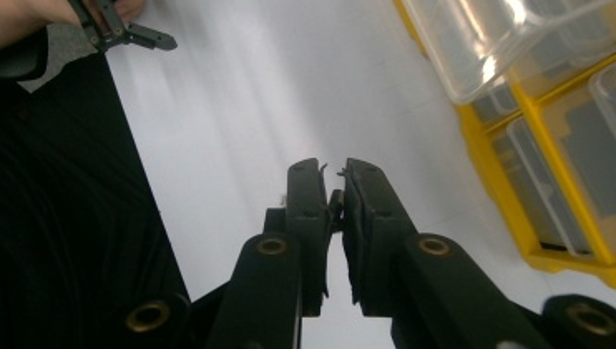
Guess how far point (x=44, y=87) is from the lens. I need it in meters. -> 0.516
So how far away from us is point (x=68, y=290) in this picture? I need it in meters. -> 0.406
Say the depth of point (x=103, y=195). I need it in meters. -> 0.465
